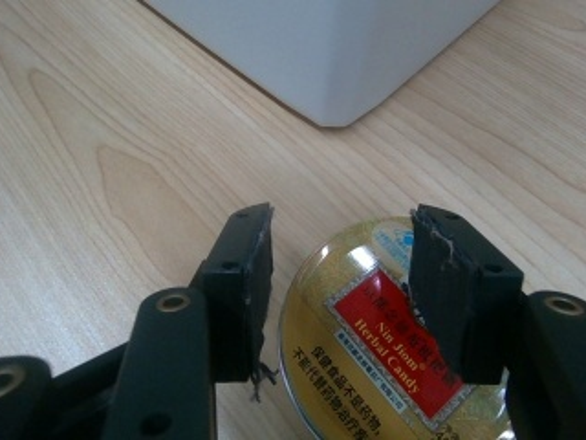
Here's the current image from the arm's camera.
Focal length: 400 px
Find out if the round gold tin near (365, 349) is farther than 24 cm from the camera No
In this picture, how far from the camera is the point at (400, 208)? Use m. 0.150 m
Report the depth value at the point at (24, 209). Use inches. 5.9 in
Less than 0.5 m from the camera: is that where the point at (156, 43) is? Yes
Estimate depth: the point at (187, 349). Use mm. 59 mm
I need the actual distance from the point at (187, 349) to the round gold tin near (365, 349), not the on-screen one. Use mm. 57 mm
